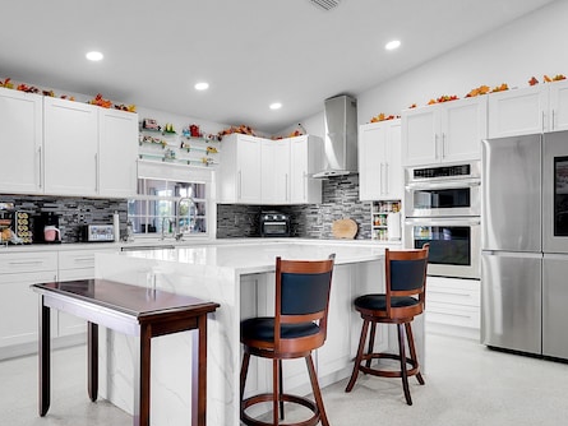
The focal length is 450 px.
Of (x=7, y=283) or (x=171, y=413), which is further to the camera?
(x=7, y=283)

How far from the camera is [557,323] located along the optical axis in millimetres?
3969

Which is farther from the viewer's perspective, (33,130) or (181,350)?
(33,130)

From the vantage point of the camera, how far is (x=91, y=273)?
428 cm

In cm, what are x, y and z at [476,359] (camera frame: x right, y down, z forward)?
(165, 126, 402)

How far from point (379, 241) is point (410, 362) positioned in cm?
211

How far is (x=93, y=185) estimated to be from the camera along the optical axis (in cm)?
460

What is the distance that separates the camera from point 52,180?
4.26 meters

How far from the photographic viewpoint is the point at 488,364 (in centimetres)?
389

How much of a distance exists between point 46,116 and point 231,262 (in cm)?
299

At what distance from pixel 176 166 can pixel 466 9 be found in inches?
142

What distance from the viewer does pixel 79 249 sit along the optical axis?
420cm

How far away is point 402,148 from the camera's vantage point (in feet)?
16.9

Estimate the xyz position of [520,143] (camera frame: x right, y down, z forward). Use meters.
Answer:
(2.05, -0.61, 4.15)

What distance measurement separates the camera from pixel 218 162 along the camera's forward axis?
640 cm

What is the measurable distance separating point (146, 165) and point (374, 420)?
389cm

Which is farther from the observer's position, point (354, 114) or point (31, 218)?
point (354, 114)

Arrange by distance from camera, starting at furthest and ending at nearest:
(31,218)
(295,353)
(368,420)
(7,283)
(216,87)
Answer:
(216,87) > (31,218) > (7,283) > (368,420) > (295,353)

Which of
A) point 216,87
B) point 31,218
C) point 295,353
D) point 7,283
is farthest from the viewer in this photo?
point 216,87

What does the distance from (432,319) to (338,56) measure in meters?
3.05

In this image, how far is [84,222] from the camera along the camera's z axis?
4.85 m

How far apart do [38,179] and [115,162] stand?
840 millimetres

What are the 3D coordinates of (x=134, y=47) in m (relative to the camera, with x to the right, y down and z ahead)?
(-1.40, -1.55, 4.16)
